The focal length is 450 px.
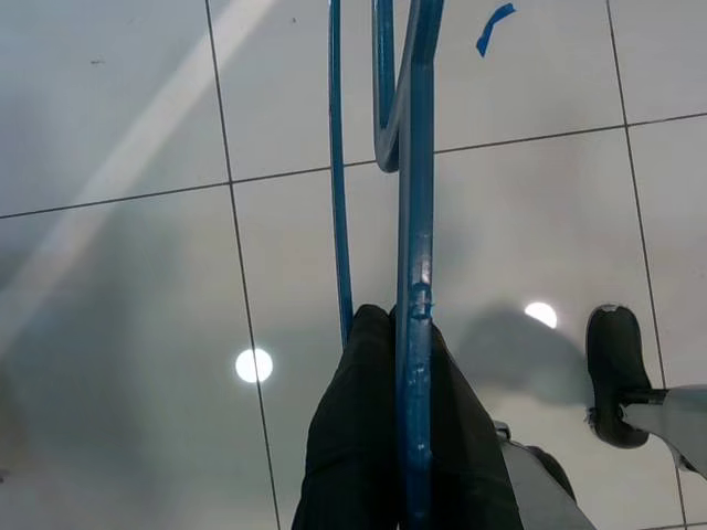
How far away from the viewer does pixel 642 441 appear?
59.5 centimetres

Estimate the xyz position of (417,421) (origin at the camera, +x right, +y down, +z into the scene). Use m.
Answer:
(0.008, 0.022, 0.061)

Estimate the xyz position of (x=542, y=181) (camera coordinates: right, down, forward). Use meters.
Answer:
(0.275, -0.121, 0.648)

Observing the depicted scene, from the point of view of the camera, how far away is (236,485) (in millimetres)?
671

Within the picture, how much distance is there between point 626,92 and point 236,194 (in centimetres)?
59.9

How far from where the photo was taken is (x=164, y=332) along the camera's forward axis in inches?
26.90

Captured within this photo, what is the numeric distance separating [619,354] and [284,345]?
0.47m

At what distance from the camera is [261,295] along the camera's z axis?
675 millimetres

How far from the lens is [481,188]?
651 mm

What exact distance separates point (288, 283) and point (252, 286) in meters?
0.06

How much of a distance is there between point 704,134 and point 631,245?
0.638 ft

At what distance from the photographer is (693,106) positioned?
64.2 cm

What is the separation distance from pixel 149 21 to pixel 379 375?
2.661 feet

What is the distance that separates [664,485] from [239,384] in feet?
2.10

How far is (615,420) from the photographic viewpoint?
598mm

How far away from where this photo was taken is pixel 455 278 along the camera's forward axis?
25.62 inches

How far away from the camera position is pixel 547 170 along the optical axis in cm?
64.8

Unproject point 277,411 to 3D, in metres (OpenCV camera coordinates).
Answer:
(-0.117, 0.222, 0.671)
